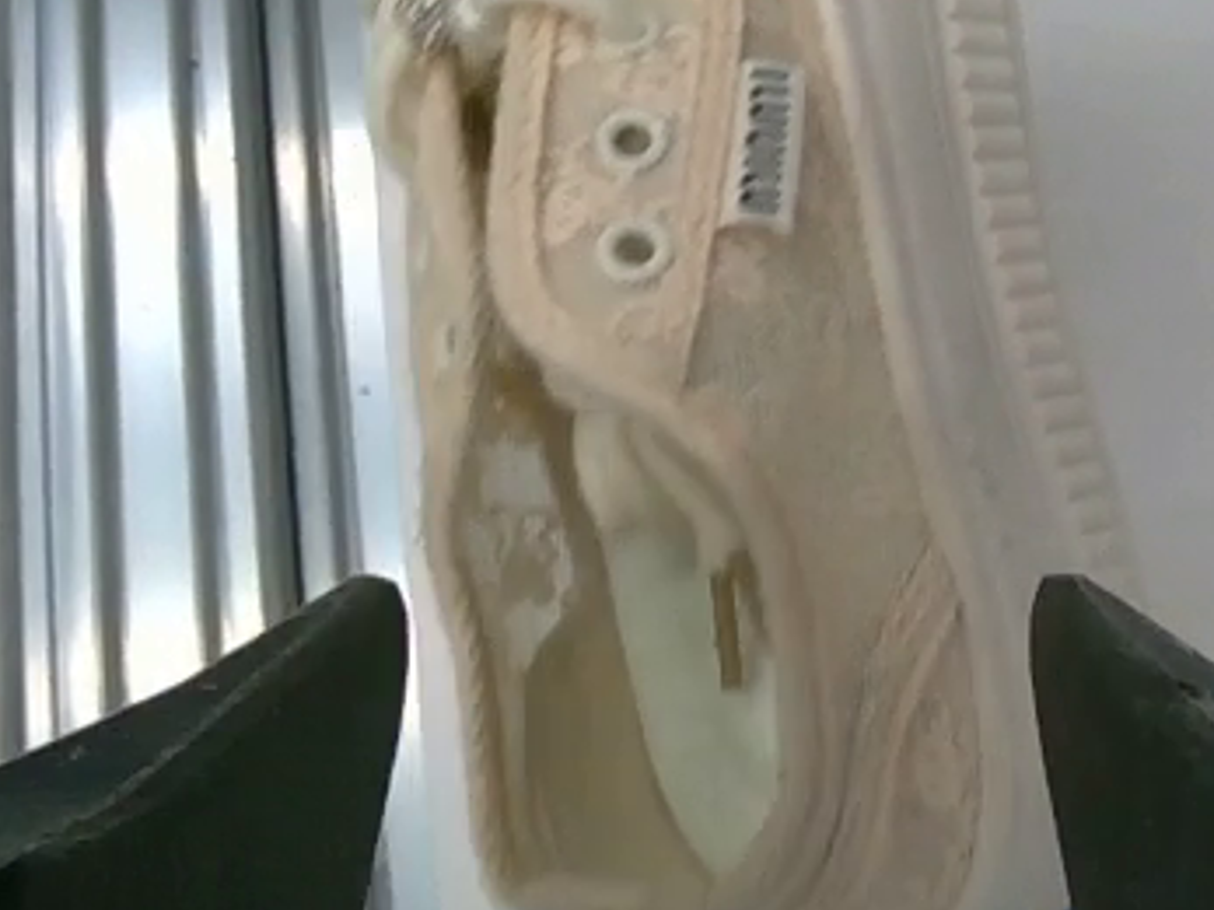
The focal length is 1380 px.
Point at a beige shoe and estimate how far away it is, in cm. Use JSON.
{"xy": [760, 439], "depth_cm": 16.5}
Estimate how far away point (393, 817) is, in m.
0.362
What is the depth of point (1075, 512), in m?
0.178
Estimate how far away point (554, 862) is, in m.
0.176
